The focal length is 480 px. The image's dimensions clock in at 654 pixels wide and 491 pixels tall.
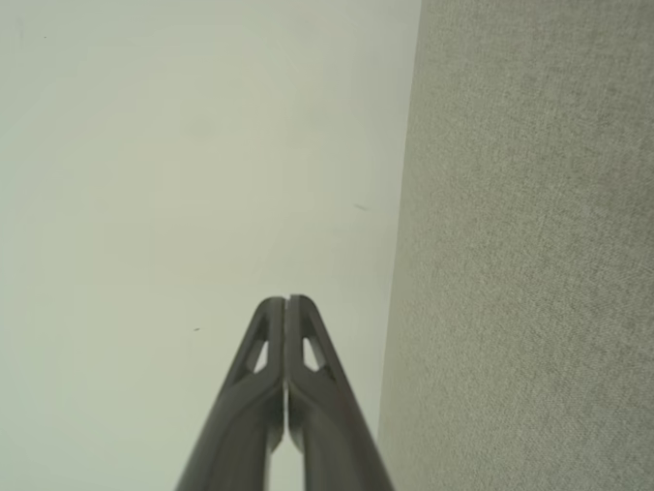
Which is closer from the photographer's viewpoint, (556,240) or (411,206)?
(556,240)

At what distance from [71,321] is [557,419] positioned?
1.904ft

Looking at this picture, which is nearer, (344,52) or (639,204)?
(639,204)

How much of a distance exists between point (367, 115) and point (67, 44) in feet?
1.14

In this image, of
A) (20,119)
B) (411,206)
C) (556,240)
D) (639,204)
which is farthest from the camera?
(20,119)

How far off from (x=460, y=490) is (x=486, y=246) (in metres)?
0.15

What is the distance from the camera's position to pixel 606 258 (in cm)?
17.8

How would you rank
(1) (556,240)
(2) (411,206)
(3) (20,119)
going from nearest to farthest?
(1) (556,240) < (2) (411,206) < (3) (20,119)

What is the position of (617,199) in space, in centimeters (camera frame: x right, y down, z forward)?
(10.3, -1.6, 17.4)

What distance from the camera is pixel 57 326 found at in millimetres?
585

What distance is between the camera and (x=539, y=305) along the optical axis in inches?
8.43

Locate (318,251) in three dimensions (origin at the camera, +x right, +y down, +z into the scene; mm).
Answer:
(-12, 8, 621)

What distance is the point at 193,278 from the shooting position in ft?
1.97

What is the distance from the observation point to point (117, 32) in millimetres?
536

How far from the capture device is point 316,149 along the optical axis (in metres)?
0.60

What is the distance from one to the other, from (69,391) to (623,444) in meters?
0.65

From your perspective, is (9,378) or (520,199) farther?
(9,378)

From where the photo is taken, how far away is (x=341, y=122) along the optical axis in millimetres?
600

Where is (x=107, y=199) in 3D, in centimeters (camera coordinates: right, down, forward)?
(-26.4, -5.5, 56.3)

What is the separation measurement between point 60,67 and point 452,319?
500 millimetres

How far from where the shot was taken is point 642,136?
6.49 inches

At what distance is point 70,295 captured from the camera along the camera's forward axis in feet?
1.90
